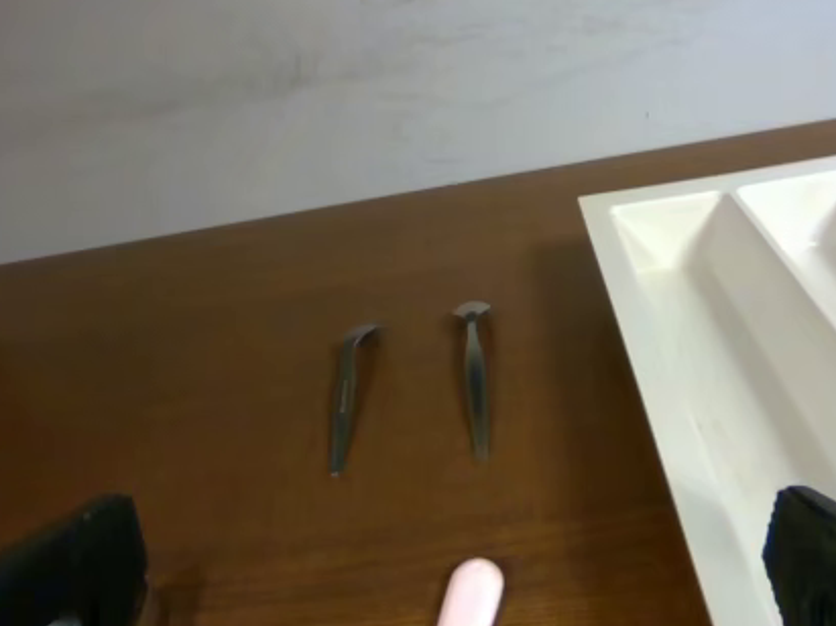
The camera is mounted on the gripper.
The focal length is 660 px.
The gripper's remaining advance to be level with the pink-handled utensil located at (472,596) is 107 mm.
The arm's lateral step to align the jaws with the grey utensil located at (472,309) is 8 mm right.
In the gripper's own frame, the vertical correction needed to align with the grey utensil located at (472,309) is 128 mm down.
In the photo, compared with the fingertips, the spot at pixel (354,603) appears lower.
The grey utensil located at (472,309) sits 432 mm from the camera.
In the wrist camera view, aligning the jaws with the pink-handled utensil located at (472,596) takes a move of 5 mm right and 147 mm down.
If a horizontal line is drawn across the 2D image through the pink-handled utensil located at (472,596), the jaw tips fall above it.
